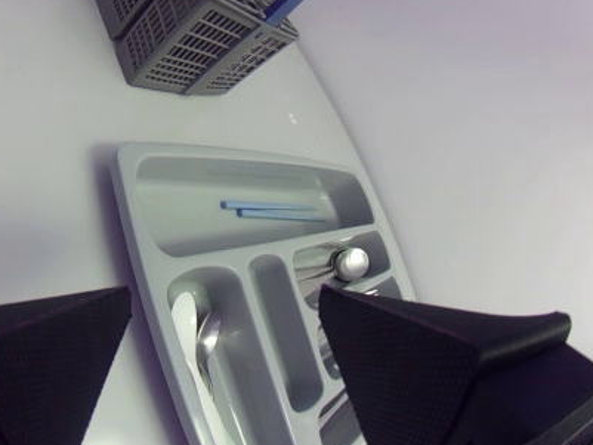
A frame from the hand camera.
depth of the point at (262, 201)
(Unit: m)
Estimated at 0.354 m.
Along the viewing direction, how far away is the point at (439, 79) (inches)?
Approximately 25.5 in.
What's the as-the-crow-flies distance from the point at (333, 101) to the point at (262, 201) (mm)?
Best guess: 513 mm.
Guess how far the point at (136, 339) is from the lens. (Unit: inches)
I'd say 7.3 in.
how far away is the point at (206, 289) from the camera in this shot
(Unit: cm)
23.0 cm.
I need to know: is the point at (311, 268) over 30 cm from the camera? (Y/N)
Y
